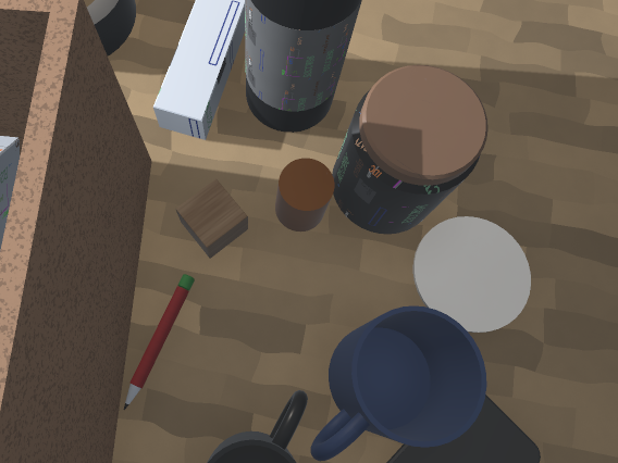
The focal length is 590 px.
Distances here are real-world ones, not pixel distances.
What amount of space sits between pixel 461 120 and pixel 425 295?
0.502 ft

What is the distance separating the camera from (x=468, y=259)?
481 millimetres

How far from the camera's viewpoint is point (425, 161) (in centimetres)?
36.4

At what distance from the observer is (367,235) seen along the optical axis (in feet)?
1.581

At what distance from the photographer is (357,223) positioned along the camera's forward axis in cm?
47.3

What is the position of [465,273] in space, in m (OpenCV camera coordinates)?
(0.122, 0.032, 0.478)

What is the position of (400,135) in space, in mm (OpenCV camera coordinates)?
(56, -60, 367)

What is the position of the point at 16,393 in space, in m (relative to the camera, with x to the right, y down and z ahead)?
(-0.118, 0.066, 0.235)

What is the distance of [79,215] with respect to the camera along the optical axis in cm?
29.8

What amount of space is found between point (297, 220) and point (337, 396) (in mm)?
128

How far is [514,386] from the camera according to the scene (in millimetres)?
463

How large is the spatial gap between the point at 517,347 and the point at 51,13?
0.396m

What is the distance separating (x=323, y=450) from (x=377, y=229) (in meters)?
0.176

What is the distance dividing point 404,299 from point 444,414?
101 mm

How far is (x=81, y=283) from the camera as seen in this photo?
31.0cm

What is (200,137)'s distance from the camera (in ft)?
1.592

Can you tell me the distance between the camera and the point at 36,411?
25.9 cm
